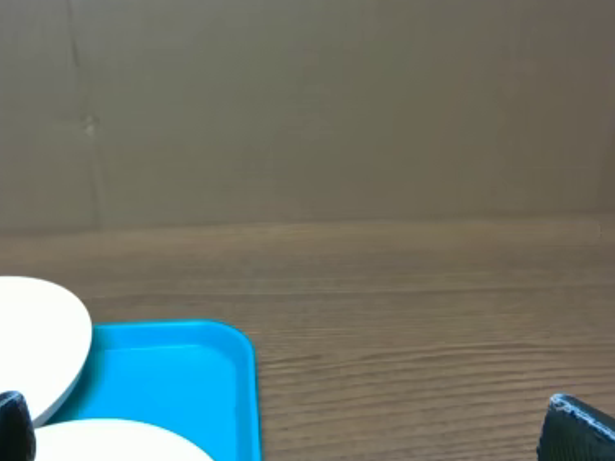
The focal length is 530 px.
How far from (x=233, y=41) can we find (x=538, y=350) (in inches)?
16.14

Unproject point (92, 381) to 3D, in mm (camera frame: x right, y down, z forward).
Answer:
(-153, 107, 369)

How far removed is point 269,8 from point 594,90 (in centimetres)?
36.8

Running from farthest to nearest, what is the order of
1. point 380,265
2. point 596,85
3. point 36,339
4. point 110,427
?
point 596,85, point 380,265, point 36,339, point 110,427

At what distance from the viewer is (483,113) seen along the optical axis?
600mm

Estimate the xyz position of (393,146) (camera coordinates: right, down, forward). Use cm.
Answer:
(9.7, -9.6, 60.8)

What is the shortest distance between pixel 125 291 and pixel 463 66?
0.421 meters

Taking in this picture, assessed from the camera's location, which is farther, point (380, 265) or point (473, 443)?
point (380, 265)

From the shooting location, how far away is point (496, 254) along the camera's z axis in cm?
55.2

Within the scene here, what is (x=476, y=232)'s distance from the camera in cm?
59.8

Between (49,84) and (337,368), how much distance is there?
0.428 m

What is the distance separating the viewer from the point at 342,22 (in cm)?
55.2

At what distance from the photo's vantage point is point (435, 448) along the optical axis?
0.323 meters

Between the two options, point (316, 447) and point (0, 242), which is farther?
point (0, 242)

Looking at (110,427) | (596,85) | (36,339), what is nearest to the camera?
(110,427)

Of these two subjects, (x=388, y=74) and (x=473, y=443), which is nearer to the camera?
(x=473, y=443)

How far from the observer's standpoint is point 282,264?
536 mm

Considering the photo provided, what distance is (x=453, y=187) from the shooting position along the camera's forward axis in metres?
0.634

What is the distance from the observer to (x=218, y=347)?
0.396 metres

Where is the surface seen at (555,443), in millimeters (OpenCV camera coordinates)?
(42, 36, 92)

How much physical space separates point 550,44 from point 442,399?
41.4 cm

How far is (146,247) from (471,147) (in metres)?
0.383

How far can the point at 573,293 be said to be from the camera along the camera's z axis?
48.2cm
